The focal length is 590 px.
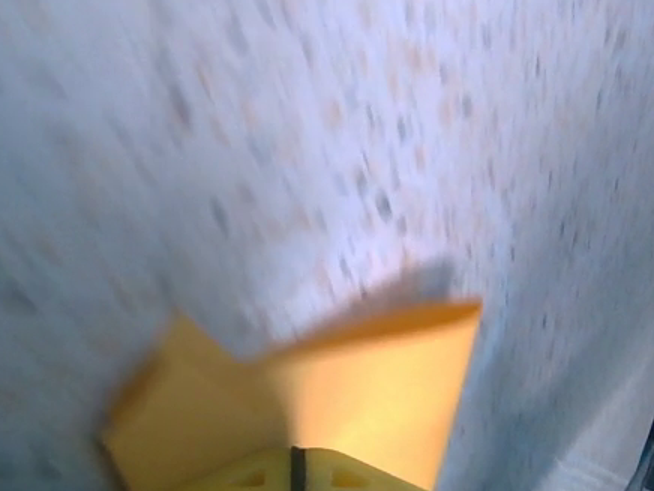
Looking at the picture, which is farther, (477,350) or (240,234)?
(477,350)

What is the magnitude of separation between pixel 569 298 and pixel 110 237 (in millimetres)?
180

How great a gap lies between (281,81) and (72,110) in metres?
0.03

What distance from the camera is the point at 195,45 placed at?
6.2cm

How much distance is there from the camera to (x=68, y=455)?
63 millimetres

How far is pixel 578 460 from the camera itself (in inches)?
12.32

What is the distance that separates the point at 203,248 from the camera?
7.0cm

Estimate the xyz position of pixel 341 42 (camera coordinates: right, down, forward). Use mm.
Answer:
(2, -27, 80)

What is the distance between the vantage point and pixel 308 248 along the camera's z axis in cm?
8.6

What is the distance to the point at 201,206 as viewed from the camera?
69mm

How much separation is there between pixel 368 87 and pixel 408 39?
0.01 meters

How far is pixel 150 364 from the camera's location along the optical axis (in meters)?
0.07

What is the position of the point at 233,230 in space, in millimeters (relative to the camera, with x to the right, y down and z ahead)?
(-12, -2, 74)

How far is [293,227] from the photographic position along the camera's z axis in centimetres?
8.2

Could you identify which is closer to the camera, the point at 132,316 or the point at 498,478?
the point at 132,316

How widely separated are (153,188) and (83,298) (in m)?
0.01

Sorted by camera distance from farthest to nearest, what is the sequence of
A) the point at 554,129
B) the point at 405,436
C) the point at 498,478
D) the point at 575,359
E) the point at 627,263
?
1. the point at 627,263
2. the point at 575,359
3. the point at 498,478
4. the point at 554,129
5. the point at 405,436

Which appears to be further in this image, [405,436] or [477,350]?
[477,350]

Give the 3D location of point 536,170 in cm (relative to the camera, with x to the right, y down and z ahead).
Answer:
(5.1, -1.8, 14.8)

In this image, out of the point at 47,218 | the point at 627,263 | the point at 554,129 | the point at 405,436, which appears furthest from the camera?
the point at 627,263

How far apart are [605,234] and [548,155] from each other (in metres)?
0.08

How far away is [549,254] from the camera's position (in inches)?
6.91

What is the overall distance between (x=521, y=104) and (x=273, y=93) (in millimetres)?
76
